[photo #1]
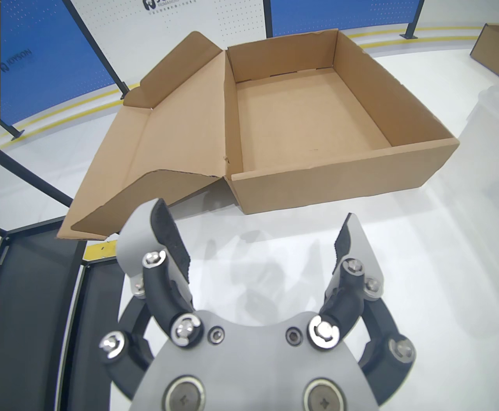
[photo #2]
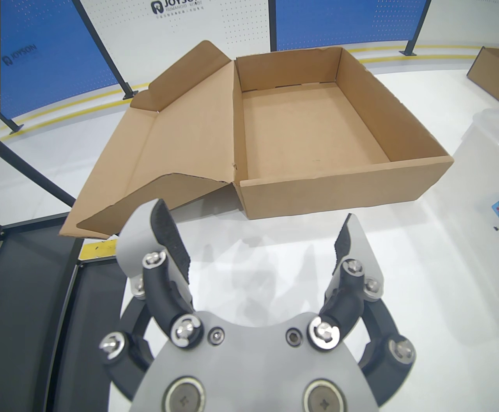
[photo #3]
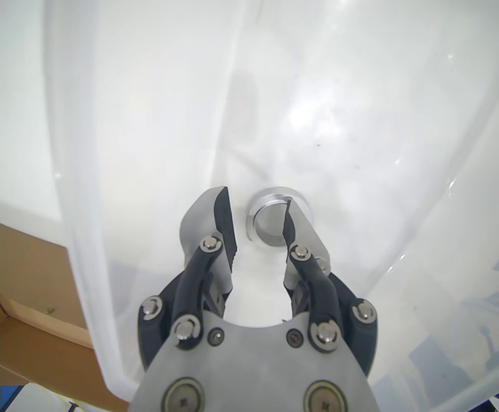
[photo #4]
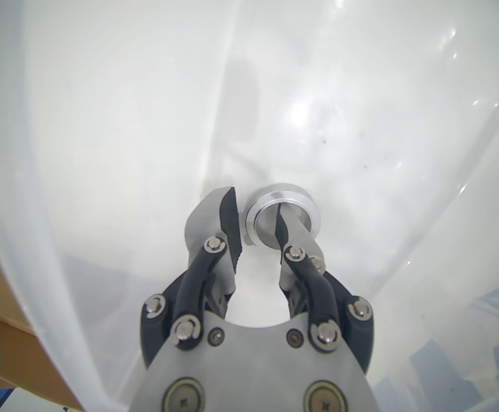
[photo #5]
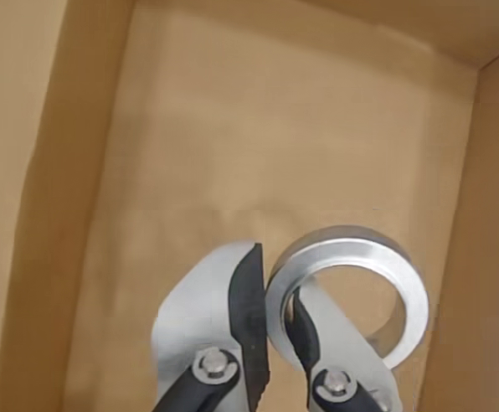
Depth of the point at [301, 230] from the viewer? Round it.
23 cm
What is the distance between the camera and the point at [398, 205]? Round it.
24 cm
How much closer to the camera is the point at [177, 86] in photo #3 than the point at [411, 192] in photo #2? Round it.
9 cm
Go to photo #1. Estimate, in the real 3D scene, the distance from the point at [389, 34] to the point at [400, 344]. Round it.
259 cm
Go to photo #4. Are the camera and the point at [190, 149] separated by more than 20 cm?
no
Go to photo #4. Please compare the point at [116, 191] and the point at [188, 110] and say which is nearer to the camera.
the point at [188, 110]
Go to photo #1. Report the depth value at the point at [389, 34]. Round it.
157 cm
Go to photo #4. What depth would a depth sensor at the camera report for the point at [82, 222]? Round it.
14 cm
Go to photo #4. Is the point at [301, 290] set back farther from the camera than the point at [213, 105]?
no
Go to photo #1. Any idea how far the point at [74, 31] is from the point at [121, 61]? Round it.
34 cm
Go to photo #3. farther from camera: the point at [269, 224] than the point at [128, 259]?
no
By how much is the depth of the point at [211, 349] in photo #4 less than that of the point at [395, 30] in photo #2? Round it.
148 cm
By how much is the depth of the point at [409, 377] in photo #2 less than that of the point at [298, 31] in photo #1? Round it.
138 cm
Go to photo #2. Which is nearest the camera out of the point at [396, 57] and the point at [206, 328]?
the point at [206, 328]
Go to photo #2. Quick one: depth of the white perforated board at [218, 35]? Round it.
141 cm
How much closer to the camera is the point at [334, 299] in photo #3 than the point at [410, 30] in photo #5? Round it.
17 cm
